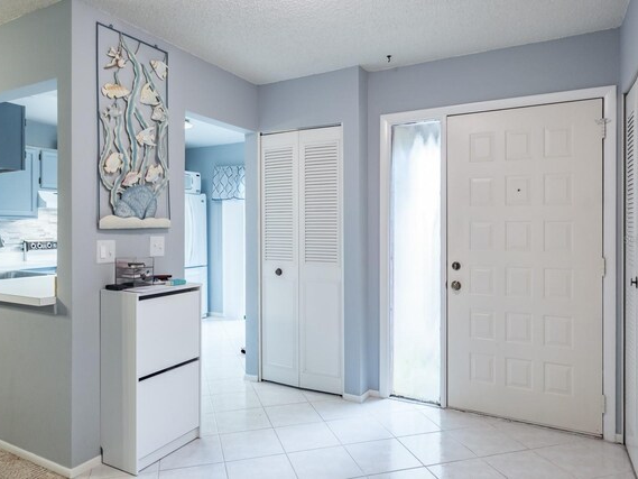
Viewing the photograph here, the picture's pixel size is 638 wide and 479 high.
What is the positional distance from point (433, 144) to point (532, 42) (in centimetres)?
88

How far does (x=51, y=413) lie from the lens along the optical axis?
235 cm

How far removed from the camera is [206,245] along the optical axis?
660cm

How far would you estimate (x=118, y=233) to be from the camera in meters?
2.55

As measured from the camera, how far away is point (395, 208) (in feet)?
11.3

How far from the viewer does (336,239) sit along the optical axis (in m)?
3.48

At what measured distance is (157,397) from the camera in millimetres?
2462

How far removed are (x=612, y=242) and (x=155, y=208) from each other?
110 inches

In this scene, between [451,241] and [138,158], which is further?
[451,241]

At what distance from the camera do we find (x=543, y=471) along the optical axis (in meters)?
2.40

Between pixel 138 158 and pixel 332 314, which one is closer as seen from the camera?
pixel 138 158

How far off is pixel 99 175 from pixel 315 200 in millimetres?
1621

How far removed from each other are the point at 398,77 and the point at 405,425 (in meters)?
2.48

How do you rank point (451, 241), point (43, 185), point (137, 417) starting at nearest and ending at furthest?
point (137, 417) < point (451, 241) < point (43, 185)

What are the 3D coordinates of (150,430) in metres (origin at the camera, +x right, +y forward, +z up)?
(-0.91, 2.41, -1.03)

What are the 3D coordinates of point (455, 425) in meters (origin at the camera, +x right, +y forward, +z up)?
(0.89, 2.96, -1.22)

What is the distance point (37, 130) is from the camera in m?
5.03

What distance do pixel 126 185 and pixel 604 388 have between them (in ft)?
10.2

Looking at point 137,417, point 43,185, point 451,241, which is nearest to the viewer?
point 137,417

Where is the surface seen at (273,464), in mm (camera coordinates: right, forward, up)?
(-252, 2445, -1230)

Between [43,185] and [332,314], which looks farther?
[43,185]

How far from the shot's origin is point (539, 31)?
280 cm

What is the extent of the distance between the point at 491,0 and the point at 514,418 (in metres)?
2.58
